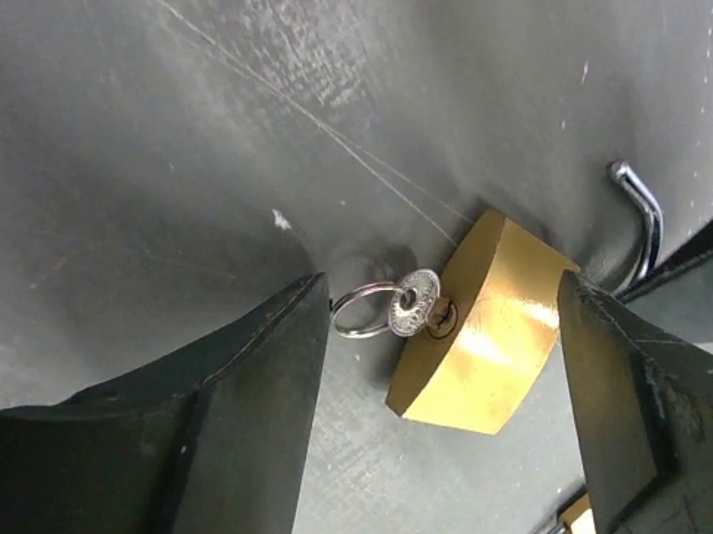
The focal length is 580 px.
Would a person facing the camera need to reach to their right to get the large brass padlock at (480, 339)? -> No.
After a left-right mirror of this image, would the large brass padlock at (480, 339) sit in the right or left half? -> Left.
